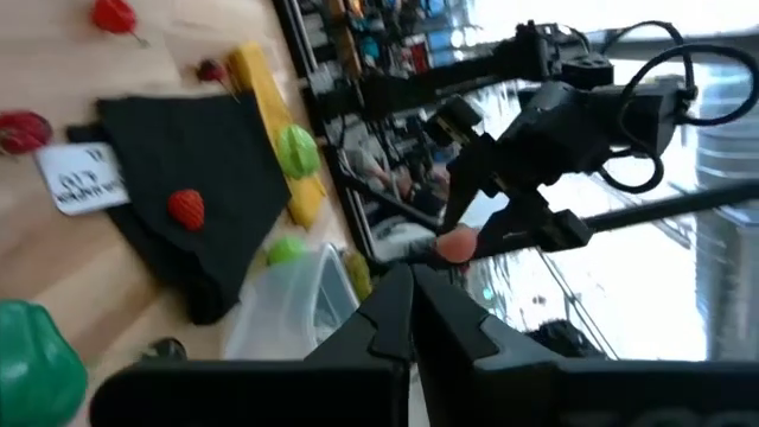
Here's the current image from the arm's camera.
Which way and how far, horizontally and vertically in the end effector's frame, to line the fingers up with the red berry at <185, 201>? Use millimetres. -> 150 left, 27 down
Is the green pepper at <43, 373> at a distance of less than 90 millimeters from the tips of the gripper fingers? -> Nope.
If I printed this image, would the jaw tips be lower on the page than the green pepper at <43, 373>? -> Nope.
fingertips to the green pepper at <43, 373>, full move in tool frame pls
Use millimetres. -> 132 left, 44 down, 13 forward
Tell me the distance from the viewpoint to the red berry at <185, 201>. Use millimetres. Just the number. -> 271
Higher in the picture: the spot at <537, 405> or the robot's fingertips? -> The robot's fingertips.
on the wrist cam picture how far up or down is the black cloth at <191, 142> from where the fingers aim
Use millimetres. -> 5 up
